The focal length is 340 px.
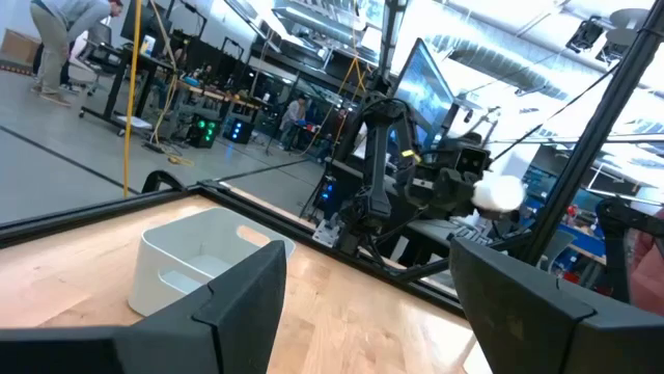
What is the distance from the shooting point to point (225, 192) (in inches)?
32.21

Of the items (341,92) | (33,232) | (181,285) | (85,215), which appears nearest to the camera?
(181,285)

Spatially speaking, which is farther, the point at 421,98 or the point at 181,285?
the point at 421,98

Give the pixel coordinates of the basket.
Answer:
(197,259)

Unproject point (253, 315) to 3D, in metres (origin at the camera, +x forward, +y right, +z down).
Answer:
(0.076, -0.018, 0.028)

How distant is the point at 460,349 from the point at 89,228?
62.7cm

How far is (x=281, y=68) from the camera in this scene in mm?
5370

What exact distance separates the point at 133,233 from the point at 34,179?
8.405 ft

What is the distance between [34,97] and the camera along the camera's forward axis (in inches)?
158.91

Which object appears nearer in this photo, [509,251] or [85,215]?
[85,215]

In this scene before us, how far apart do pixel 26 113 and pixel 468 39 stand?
5.03m

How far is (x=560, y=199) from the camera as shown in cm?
69.4

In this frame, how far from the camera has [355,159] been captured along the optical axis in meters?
1.44

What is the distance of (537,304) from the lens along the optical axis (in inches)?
2.58

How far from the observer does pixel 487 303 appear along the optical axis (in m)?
0.08

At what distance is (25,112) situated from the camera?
342.4cm

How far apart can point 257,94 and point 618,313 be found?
587.0cm

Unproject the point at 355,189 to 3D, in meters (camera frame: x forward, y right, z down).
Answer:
(1.429, 0.087, -0.004)
